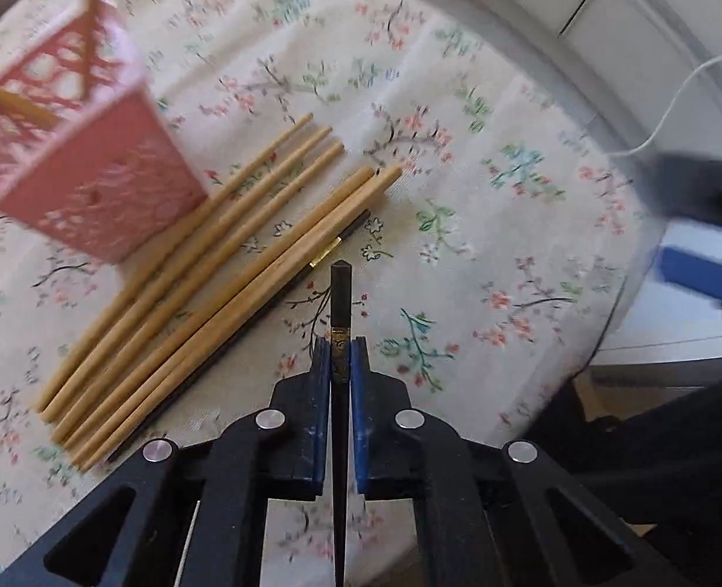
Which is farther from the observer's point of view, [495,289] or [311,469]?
[495,289]

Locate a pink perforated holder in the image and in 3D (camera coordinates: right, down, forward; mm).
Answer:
(91, 170), at (-94, -41, 95)

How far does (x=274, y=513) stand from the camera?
15.5cm

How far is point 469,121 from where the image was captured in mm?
201

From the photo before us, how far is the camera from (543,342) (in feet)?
0.600

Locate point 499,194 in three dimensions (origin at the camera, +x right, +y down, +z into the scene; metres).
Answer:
(0.082, -0.056, 0.195)

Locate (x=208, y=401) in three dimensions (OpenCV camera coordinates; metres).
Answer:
(-0.073, 0.054, 0.160)

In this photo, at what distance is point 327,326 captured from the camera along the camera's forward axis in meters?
0.172

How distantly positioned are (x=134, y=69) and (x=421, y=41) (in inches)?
8.03

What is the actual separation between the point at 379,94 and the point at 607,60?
565mm

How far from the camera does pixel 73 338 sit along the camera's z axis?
0.501 ft

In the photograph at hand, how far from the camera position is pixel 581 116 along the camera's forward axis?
54.9 centimetres

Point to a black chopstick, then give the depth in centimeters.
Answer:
(340,299), 12.4 centimeters

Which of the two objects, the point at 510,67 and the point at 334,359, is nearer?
the point at 334,359

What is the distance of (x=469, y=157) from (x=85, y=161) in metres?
0.194

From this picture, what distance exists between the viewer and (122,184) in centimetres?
11.5

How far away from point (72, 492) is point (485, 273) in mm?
272

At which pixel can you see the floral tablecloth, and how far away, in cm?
(461,205), 19.1 cm

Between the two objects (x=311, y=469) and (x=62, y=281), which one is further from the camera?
(x=62, y=281)

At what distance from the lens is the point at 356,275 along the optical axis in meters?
0.178
